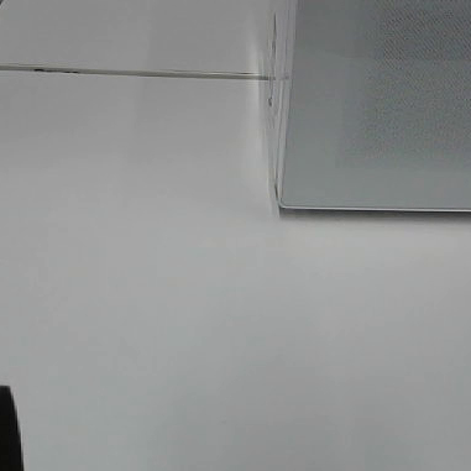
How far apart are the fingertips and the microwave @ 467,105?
37.7 cm
